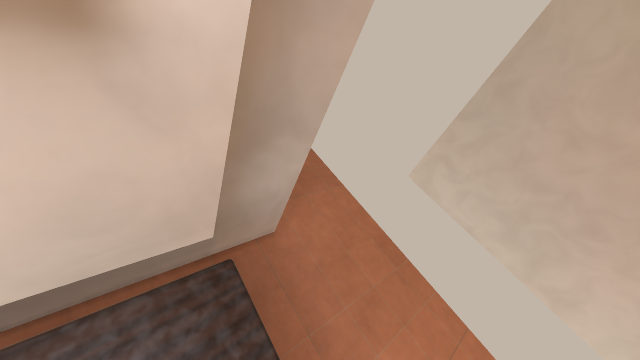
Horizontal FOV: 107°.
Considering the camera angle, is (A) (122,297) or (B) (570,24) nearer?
(A) (122,297)

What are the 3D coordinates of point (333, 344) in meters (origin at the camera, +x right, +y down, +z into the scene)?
(0.101, 1.229, 1.793)

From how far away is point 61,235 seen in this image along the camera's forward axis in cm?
62.3

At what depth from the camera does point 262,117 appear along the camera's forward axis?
1.249 meters

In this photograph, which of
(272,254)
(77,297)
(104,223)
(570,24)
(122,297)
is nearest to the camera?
(104,223)

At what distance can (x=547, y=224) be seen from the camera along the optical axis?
287.3 cm

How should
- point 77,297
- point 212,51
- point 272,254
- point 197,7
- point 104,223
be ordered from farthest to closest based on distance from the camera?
point 272,254 → point 77,297 → point 104,223 → point 212,51 → point 197,7

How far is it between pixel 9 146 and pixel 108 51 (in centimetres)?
25.6

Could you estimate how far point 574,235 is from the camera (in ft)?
8.914

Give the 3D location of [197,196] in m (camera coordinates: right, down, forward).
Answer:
(-0.413, 0.056, 0.808)

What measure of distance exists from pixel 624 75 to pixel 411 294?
9.523ft

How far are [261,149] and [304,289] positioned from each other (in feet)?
4.169

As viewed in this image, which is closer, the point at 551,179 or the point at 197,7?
the point at 197,7

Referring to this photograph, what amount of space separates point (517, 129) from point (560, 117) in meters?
0.379

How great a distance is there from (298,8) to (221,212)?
125.9 centimetres

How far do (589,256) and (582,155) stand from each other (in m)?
1.128

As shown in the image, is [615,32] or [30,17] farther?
[615,32]

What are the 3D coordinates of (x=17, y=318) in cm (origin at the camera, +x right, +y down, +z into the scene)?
(-157.6, 72.2, 125.0)

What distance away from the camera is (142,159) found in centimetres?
60.5

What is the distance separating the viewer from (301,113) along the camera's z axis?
1.394 meters

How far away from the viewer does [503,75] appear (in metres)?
2.929

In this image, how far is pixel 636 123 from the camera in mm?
2269

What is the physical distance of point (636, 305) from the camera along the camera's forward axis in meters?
2.469
